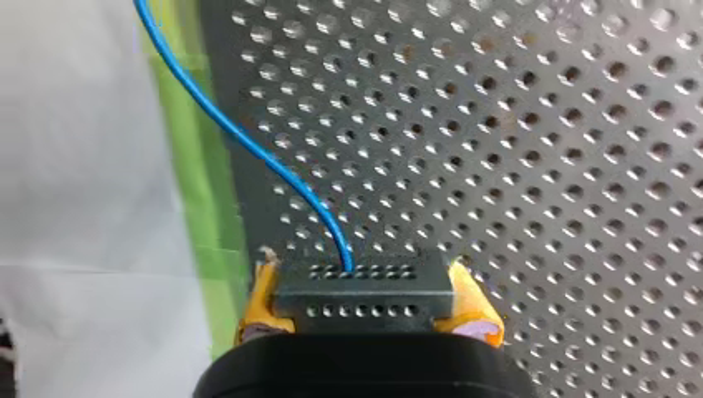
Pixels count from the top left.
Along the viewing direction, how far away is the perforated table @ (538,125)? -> Around 26.0 centimeters
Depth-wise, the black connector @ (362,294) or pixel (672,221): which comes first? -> The black connector @ (362,294)
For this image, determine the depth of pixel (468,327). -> Around 11.2 centimeters
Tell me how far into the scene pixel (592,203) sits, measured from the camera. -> Around 26.7 centimeters
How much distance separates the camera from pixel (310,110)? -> Around 29.2 centimeters
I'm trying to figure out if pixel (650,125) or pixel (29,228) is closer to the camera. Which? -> Pixel (650,125)
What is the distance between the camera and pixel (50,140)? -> Around 36.9 centimeters
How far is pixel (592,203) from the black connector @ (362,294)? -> Around 20.2 centimeters
